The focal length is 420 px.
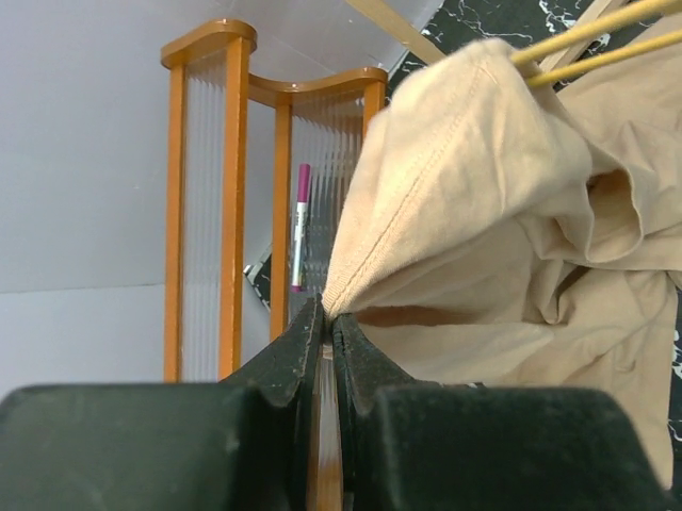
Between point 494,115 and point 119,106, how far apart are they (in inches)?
16.50

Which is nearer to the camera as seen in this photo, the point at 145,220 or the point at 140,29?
the point at 140,29

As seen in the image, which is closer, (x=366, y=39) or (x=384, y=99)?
(x=384, y=99)

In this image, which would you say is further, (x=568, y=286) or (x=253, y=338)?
(x=253, y=338)

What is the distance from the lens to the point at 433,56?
0.292 m

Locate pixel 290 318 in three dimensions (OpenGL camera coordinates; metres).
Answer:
(-0.049, -0.070, -0.482)

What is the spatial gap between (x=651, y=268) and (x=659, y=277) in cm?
2.7

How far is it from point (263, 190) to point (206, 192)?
0.872ft

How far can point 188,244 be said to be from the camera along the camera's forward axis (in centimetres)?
37.8

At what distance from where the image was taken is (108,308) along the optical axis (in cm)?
58.6

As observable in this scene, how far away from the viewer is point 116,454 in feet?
0.099

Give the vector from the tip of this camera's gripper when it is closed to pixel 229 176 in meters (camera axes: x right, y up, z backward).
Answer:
(-0.080, 0.084, -0.182)

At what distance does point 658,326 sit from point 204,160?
1.445ft

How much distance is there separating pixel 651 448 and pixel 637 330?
0.110 meters

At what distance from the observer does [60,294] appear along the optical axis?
55.8cm

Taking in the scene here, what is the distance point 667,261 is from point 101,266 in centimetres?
63.9

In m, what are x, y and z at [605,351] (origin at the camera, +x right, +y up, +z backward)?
(0.257, -0.088, -0.389)

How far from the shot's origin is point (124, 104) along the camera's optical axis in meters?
0.434

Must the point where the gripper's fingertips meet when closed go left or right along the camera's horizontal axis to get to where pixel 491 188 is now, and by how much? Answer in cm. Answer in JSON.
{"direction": "right", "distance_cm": 5.6}

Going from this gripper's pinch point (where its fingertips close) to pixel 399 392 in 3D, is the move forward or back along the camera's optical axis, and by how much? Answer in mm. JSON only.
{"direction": "back", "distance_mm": 116}

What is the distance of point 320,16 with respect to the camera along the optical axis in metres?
0.479

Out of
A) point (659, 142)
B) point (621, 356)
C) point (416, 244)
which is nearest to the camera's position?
point (416, 244)

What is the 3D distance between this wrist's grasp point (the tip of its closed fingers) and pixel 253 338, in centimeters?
62.1

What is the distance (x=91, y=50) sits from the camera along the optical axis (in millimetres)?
382

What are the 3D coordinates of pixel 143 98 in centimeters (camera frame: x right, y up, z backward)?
(-20.2, 17.0, -44.0)

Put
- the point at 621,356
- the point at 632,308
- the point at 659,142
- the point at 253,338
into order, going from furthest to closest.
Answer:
the point at 253,338 > the point at 621,356 > the point at 632,308 > the point at 659,142

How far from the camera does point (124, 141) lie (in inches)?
18.22
